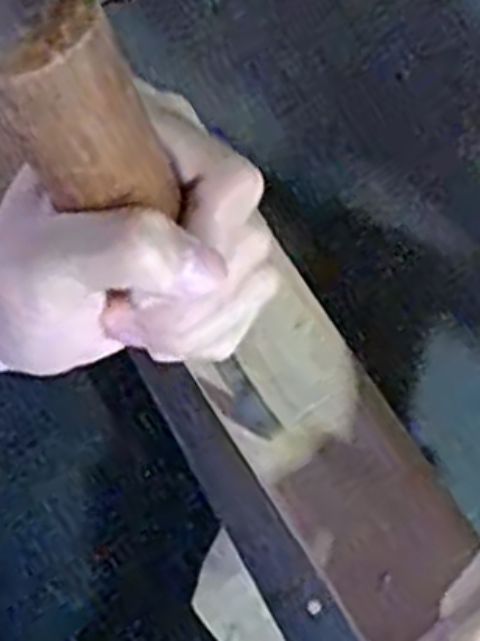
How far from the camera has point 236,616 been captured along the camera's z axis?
1.203 metres

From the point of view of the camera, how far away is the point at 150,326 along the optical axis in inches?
11.50

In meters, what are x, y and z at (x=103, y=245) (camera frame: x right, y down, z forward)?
(-0.032, -0.018, 0.246)

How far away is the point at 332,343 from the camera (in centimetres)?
50.2

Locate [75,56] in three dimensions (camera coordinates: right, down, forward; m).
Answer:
(-0.033, -0.054, 0.206)

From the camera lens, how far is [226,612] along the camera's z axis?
1.202 m

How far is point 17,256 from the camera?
260mm

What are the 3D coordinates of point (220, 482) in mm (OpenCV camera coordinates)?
(-10, 88, 552)

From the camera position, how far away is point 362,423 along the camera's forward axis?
0.484 m

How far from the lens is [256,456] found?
467 mm

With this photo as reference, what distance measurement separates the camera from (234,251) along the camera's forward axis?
28.0 centimetres

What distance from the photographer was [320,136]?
546mm

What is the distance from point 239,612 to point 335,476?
78.3 cm
